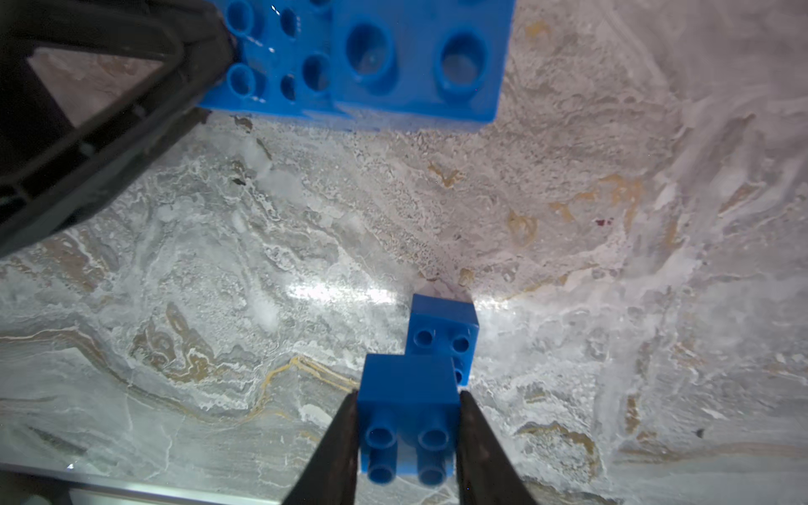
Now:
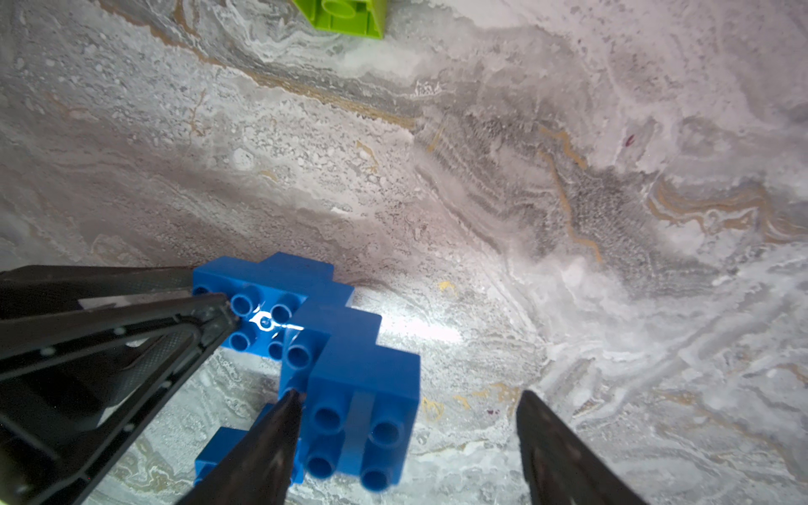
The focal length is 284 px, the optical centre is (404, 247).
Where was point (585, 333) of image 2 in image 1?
[740, 76]
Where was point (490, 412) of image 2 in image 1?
[600, 222]
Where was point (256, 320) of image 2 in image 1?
moved
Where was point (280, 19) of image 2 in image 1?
out of view
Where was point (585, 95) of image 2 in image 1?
out of view
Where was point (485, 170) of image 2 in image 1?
out of view
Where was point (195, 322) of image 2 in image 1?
moved
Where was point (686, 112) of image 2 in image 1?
out of view
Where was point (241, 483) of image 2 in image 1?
on the gripper
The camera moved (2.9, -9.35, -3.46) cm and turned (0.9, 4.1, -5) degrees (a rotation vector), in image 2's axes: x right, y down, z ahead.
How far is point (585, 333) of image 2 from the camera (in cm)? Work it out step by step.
In image 1: (740, 76)
Lens distortion: small, but non-square pixels can throw off triangulation
Depth ~ 15.5 cm
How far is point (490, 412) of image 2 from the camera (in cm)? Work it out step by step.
In image 1: (600, 222)
Lens distortion: small, but non-square pixels can throw off triangulation
Depth ~ 17.0 cm
